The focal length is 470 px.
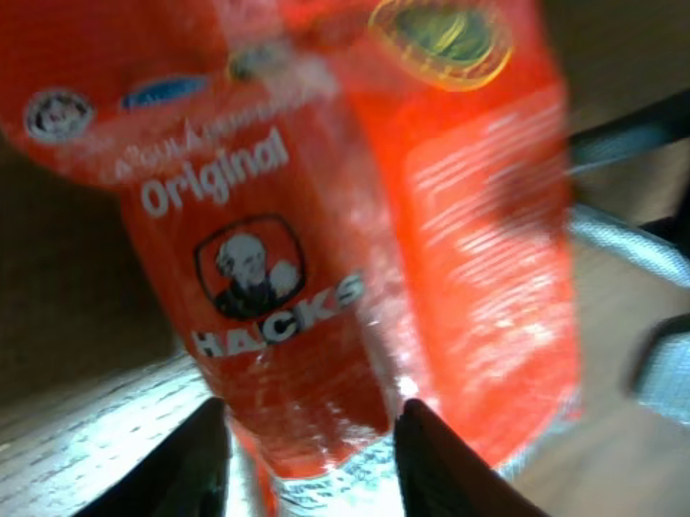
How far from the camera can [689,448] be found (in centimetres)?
26.8

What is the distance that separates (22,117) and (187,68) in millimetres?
28

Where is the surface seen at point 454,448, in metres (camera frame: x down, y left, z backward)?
(0.029, -0.017, -0.072)

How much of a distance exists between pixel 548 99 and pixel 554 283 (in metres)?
0.04

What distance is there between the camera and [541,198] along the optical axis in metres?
0.11

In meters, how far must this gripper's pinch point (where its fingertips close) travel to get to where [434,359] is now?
0.03

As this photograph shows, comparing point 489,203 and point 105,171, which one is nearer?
point 105,171

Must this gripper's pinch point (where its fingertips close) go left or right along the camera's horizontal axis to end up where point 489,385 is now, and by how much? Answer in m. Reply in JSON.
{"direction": "right", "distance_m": 0.043}

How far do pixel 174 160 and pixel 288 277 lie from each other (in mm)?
27

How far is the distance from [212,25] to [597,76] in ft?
0.46

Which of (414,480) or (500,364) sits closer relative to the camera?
(414,480)

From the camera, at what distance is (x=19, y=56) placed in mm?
69

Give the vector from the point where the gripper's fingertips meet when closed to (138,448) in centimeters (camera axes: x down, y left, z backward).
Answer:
(1.0, 3.9, -0.9)

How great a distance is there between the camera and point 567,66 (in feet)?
0.50

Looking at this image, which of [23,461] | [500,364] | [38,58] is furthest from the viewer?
[500,364]

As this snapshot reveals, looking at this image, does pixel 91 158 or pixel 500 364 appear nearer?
pixel 91 158

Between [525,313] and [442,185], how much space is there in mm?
42

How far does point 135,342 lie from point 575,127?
150 mm

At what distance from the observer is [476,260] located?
105 millimetres

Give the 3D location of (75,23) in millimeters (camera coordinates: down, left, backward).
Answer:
(-37, 42, -69)

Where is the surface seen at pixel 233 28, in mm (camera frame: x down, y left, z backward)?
(-37, 18, -74)

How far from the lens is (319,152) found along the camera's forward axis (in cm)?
7.9

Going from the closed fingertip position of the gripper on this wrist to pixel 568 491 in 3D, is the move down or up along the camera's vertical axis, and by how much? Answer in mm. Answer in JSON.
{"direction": "down", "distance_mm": 68}

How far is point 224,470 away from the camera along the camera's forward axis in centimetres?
9.3

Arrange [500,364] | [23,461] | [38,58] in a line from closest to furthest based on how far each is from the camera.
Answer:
[38,58] → [23,461] → [500,364]

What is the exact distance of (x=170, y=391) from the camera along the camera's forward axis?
10.5 cm

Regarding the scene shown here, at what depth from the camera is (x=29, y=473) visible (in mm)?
92
